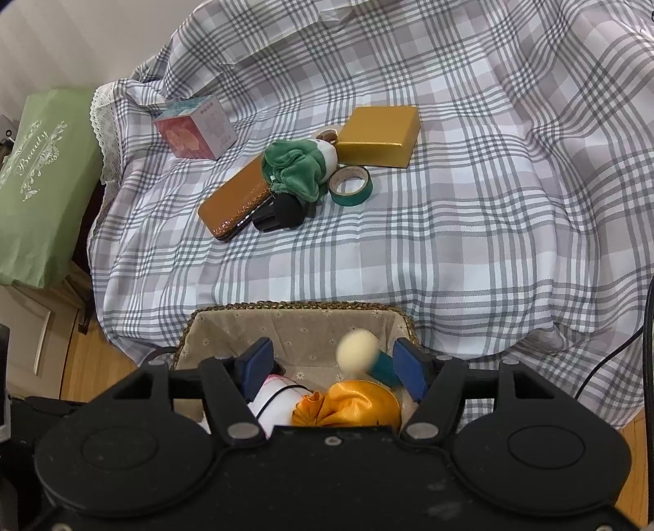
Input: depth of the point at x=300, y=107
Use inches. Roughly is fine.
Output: 18 in
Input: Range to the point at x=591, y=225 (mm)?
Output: 205 mm
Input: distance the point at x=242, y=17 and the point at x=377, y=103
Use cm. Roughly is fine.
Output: 27 cm
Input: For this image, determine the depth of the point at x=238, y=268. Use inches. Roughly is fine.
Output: 12 in
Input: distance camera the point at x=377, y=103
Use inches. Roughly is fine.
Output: 16 in
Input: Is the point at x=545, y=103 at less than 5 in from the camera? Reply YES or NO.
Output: NO
